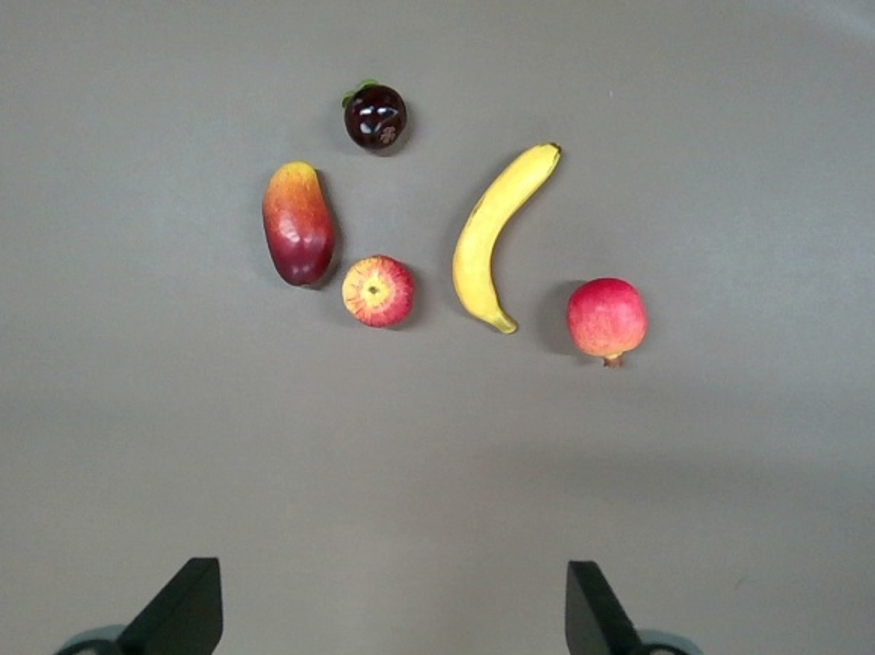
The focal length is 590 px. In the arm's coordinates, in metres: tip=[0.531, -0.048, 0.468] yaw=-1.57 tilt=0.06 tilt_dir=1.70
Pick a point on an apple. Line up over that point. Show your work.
Apple: pixel (380, 283)
Going straight down, the gripper lands at: (447, 384)
Error right in the picture ≈ -0.060 m
Error up in the picture ≈ 0.107 m
Picture right, in the arm's axes = (cos(yaw), sin(yaw)) = (cos(-1.57), sin(-1.57)) = (0.001, -1.000)
Picture up, in the arm's axes = (-sin(yaw), cos(yaw)) = (1.000, 0.001)
Move = error right × picture right + error up × picture up = -0.060 × (0.001, -1.000) + 0.107 × (1.000, 0.001) = (0.107, 0.060) m
Goal = tip + move = (0.531, -0.048) + (0.107, 0.060) = (0.638, 0.012) m
Distance to move = √(0.107² + 0.060²) = 0.123 m
Already lined up (within 0.02 m)? 0.123 ≥ 0.02, so no
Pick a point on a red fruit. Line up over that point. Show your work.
Red fruit: pixel (604, 309)
Going straight down, the gripper lands at: (447, 384)
Error right in the picture ≈ 0.151 m
Error up in the picture ≈ 0.078 m
Picture right, in the arm's axes = (cos(yaw), sin(yaw)) = (cos(-1.57), sin(-1.57)) = (0.001, -1.000)
Picture up, in the arm's axes = (-sin(yaw), cos(yaw)) = (1.000, 0.001)
Move = error right × picture right + error up × picture up = 0.151 × (0.001, -1.000) + 0.078 × (1.000, 0.001) = (0.078, -0.151) m
Goal = tip + move = (0.531, -0.048) + (0.078, -0.151) = (0.609, -0.199) m
Distance to move = √(0.078² + (-0.151)²) = 0.170 m
Already lined up (within 0.02 m)? 0.170 ≥ 0.02, so no
